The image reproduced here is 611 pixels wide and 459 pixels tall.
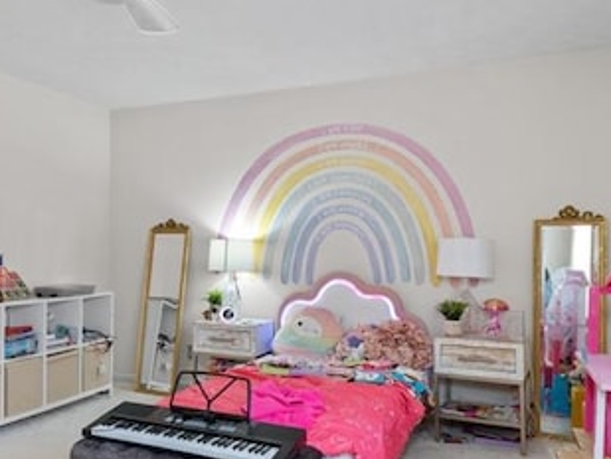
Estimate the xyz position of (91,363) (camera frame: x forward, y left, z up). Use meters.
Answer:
(4.80, 1.82, -1.14)

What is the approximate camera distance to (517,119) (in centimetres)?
451

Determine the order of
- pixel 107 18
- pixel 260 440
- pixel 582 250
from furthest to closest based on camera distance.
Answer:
pixel 582 250 → pixel 107 18 → pixel 260 440

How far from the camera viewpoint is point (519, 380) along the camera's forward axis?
4008 millimetres

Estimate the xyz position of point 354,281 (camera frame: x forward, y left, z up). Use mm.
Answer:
(4787, -371, -424)

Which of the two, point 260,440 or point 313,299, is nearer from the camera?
point 260,440

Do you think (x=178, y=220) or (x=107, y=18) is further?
(x=178, y=220)

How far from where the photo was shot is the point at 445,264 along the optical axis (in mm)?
4417

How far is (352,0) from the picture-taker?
328 centimetres

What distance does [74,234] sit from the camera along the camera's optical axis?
5174 mm

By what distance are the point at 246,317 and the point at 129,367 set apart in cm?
134

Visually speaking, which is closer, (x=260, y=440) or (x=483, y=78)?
(x=260, y=440)

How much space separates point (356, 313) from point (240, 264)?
1.03 metres

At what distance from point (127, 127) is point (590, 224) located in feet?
13.1

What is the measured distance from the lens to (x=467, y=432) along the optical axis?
4.33m

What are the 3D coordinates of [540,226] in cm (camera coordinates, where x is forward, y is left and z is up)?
(441, -162, 1)

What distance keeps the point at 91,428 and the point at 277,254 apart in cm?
277

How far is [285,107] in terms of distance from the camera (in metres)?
5.09

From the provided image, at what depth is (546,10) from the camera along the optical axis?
11.8 ft

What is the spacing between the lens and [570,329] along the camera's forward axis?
169 inches

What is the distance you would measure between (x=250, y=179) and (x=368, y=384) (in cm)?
225

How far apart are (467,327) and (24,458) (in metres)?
3.14

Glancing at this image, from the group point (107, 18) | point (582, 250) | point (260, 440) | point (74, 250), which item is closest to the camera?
point (260, 440)
